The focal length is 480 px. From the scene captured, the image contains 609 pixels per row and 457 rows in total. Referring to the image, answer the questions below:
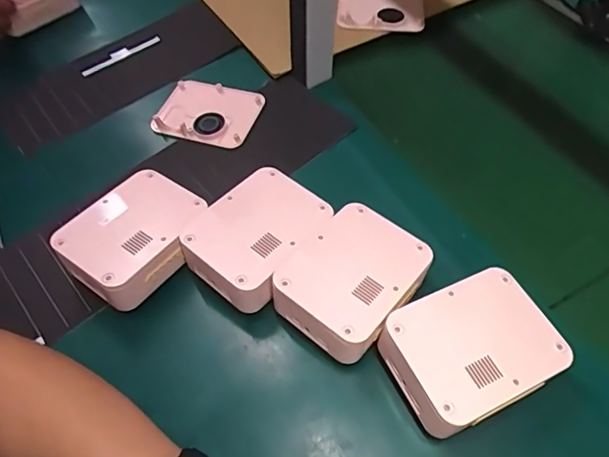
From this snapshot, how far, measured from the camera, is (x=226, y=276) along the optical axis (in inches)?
16.42

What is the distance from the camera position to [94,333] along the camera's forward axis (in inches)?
17.80

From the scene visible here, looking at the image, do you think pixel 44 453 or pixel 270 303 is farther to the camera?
pixel 270 303

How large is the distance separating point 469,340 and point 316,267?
0.455 feet

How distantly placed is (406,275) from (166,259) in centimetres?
22.2

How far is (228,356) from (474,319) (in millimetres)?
220

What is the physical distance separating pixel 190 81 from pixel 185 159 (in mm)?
119

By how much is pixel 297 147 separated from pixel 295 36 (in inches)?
5.40

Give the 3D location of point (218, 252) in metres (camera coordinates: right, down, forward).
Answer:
(-0.077, 0.022, 0.431)

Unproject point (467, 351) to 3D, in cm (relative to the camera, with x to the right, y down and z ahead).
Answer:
(12.8, 9.6, 37.4)

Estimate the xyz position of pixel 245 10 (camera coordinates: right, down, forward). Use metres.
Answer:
(-0.116, -0.431, 0.942)

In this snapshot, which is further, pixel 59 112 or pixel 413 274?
pixel 59 112

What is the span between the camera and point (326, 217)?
459mm

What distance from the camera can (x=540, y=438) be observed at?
1.269ft

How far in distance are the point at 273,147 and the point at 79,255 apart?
9.91 inches

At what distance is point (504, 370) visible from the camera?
0.366 meters

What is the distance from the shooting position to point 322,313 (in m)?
0.392

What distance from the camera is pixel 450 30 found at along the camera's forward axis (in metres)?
0.714

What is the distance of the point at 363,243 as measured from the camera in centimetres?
43.8

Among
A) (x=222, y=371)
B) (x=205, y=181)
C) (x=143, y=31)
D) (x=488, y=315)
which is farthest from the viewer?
(x=143, y=31)

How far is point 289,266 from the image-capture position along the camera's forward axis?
422mm

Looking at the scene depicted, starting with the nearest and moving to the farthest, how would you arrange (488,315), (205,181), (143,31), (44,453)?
(44,453)
(488,315)
(205,181)
(143,31)

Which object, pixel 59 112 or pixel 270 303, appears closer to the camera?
pixel 270 303
